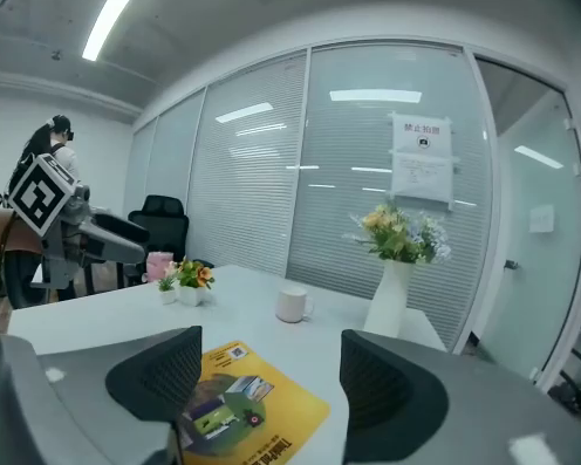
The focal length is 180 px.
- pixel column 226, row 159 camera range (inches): 50.3
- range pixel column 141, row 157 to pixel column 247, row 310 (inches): 113.5
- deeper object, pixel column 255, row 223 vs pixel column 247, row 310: pixel column 255, row 223
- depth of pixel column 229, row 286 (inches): 26.2
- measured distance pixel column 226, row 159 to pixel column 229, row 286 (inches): 40.3
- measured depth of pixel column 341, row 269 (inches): 37.5
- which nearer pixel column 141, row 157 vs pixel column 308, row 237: pixel column 308, row 237
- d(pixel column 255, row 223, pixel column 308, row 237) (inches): 14.7
